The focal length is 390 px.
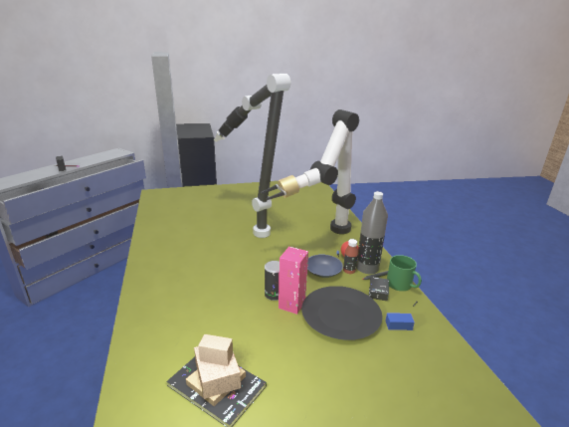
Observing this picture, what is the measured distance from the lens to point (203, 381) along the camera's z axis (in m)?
0.895

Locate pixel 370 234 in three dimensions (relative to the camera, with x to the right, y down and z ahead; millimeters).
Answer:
(307, 76, 1385)

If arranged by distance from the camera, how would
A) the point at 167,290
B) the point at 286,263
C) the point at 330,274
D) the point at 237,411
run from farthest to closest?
the point at 330,274 > the point at 167,290 > the point at 286,263 > the point at 237,411

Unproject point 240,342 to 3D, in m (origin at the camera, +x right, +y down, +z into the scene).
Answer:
(-0.129, 0.380, 1.132)

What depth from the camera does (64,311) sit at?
222.8cm

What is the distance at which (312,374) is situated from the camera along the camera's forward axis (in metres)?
1.036

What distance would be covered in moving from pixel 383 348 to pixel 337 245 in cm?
57.9

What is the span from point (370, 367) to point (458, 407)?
229 mm

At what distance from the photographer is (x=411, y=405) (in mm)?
959

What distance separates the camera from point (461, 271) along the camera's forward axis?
2.684 meters

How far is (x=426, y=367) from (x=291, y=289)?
44.0cm

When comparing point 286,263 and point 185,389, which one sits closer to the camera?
point 185,389

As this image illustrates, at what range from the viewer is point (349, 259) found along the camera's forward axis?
1.428 metres

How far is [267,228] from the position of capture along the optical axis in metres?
1.683

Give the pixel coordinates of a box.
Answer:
(217, 376)

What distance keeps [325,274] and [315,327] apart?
0.304 meters

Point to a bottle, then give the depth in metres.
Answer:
[350,257], 1.423 metres

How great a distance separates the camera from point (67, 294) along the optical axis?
236.3 centimetres

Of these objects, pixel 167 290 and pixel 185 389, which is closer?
pixel 185 389
